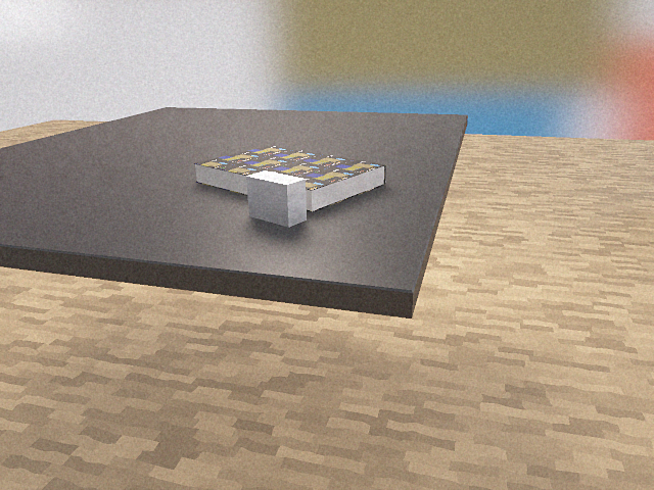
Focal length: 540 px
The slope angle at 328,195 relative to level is 90 deg.
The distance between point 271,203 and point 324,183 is 95 millimetres.
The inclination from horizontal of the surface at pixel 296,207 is 90 deg.
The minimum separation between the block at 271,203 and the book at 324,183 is 27 millimetres.
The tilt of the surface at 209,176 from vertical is 0 deg.
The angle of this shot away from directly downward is 68 deg.
